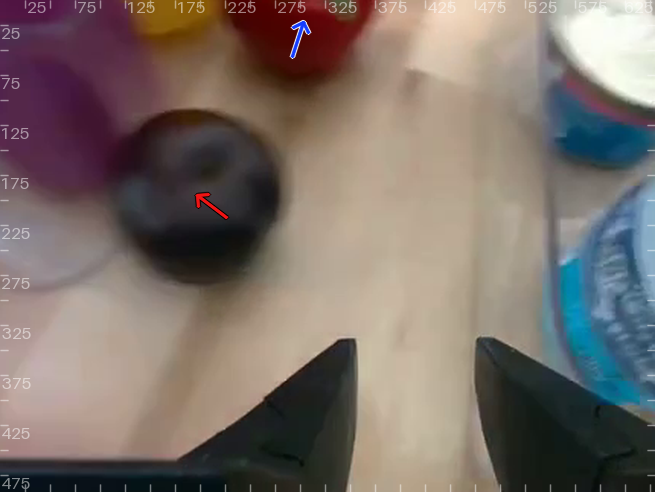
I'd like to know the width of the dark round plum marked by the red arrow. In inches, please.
about 2.0 in
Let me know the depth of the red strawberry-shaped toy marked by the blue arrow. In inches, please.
about 7.1 in
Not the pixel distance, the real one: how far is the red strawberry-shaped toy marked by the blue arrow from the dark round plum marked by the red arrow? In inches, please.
about 3.2 in
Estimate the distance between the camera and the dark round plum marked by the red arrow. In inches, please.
about 5.7 in
